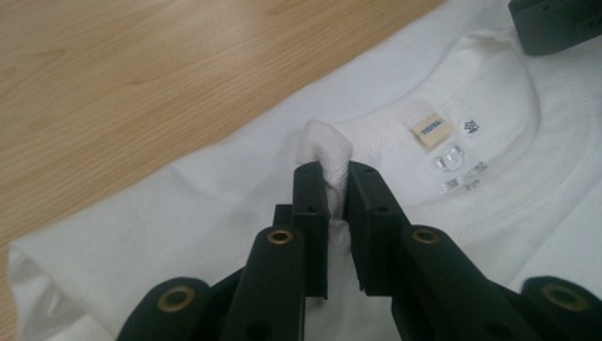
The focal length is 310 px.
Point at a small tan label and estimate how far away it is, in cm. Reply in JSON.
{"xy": [432, 131], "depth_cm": 13.7}
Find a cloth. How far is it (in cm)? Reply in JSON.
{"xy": [513, 202], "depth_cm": 12.2}
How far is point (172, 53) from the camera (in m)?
0.171
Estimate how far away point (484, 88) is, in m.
0.150
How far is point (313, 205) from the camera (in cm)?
7.8
